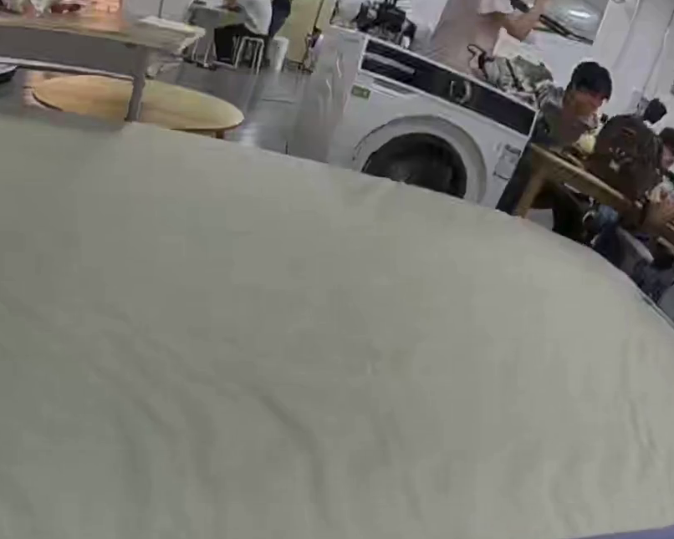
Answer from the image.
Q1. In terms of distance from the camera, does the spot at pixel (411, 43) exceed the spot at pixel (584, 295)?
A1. Yes

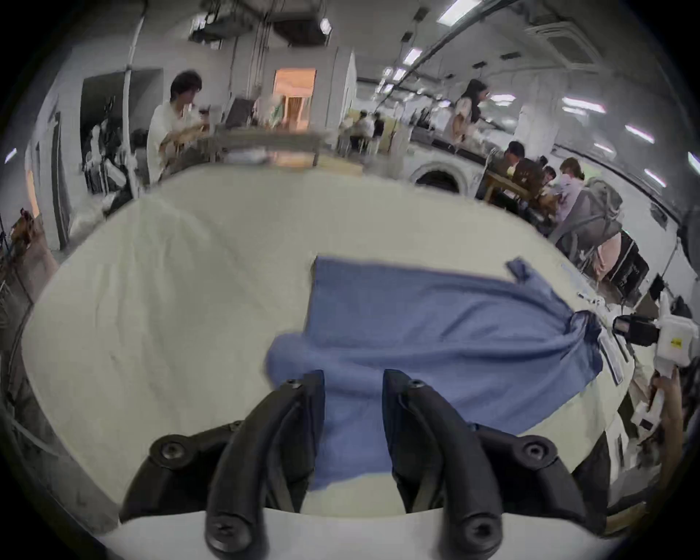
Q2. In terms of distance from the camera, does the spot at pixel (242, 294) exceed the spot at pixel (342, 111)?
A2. No

